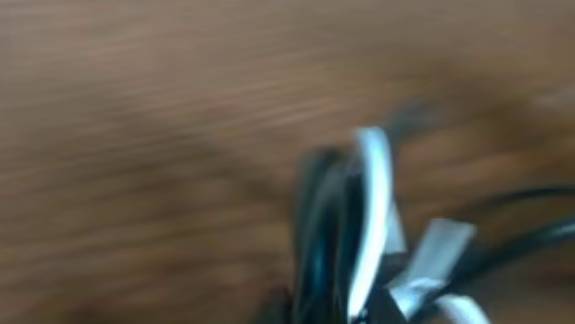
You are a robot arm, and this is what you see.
How far from the camera would you say the surface at (63, 317) is? Roughly is fine. Tell me briefly. The depth is 27 cm.
Report the depth value at the surface at (304, 8). Roughly is fine. Tell me briefly. It's roughly 40 cm from the lens.
I want to know how far the surface at (457, 187) is from the camera. Roughly is fine. Tell me briefly. The camera is 34 cm from the surface at (457, 187).
